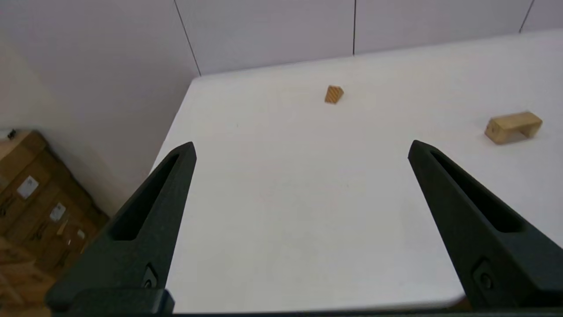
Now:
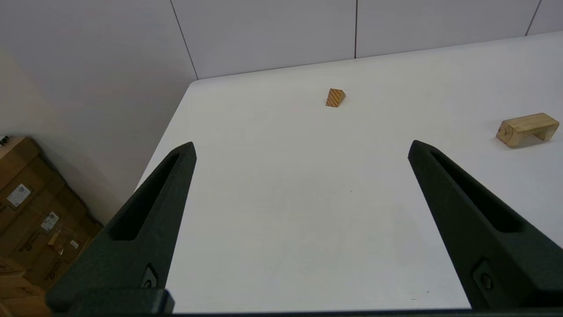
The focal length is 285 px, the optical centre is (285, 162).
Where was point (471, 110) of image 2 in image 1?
[462, 108]
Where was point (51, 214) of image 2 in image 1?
[58, 205]
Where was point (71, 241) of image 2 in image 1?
[78, 231]
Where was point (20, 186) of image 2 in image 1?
[29, 178]
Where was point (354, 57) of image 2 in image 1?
[353, 54]
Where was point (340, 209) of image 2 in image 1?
[336, 202]
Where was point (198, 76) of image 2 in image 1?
[200, 72]
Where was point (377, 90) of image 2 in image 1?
[373, 87]
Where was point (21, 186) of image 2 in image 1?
[29, 178]
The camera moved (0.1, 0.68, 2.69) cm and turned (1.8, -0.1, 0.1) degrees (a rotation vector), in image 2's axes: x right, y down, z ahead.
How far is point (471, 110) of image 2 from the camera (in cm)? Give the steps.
Match in image 1: (462, 108)
Lens distortion: small
Without the rotation = (462, 108) rotated by (-1.8, 0.1, -0.1) degrees = (462, 117)
Disparity in x = 462 − 471 = -9 px, too small to triangulate
Depth by eye ≈ 48.1 cm
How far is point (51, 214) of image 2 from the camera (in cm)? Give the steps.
Match in image 1: (58, 205)
Lens distortion: small
Without the rotation = (58, 205) rotated by (-1.8, 0.1, -0.1) degrees = (58, 215)
Disparity in x = 58 − 51 = 7 px, too small to triangulate
Depth by eye ≈ 97.5 cm
